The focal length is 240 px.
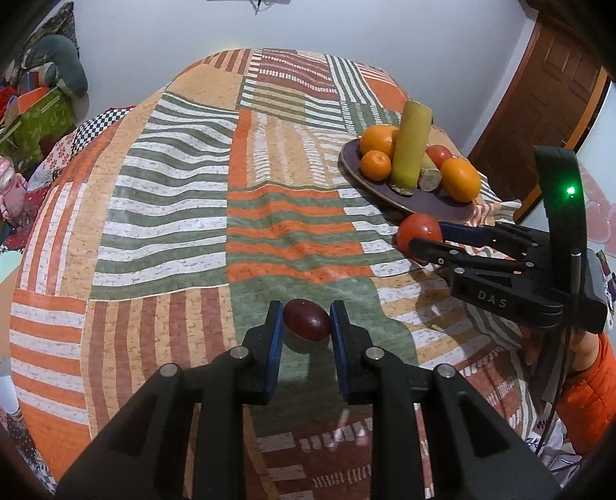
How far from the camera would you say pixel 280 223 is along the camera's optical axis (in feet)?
0.665

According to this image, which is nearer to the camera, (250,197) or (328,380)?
(328,380)

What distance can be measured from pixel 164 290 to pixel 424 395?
164mm

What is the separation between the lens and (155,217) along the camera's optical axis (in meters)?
0.184

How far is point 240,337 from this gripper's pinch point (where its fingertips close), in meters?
0.046

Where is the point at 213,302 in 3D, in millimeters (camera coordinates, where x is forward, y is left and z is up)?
(143, 62, -36)

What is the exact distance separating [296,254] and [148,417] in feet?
0.509

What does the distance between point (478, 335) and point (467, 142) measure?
94.35 inches

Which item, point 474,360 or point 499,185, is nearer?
point 474,360

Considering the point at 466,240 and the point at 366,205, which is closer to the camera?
the point at 466,240

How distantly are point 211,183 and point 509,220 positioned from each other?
0.514m

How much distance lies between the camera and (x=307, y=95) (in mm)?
396

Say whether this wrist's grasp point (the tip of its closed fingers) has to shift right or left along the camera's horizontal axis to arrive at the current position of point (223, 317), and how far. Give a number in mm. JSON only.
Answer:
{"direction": "left", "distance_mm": 54}

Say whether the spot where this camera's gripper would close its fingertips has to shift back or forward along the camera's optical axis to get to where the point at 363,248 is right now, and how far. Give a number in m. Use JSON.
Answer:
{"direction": "forward", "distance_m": 0.074}

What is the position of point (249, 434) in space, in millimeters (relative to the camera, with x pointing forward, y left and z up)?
(97, 33, -103)

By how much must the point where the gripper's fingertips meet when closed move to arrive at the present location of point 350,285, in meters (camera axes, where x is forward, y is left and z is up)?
(0.042, -0.031, 0.007)

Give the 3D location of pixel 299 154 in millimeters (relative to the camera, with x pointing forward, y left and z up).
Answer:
(277, 12, 116)

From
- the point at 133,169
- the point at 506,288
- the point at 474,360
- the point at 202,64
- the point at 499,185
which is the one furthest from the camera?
the point at 499,185

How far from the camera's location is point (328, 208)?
0.752ft

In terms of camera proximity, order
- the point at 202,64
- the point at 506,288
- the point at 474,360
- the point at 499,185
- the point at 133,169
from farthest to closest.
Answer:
the point at 499,185 > the point at 202,64 > the point at 133,169 > the point at 474,360 > the point at 506,288

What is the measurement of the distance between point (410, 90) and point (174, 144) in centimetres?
166.6

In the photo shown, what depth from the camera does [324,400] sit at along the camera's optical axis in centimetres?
11.7

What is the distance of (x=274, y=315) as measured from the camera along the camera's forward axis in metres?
0.105

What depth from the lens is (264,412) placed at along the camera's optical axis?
0.352 ft

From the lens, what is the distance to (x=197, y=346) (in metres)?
0.124

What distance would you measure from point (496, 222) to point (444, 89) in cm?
178.6

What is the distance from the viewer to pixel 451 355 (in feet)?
0.445
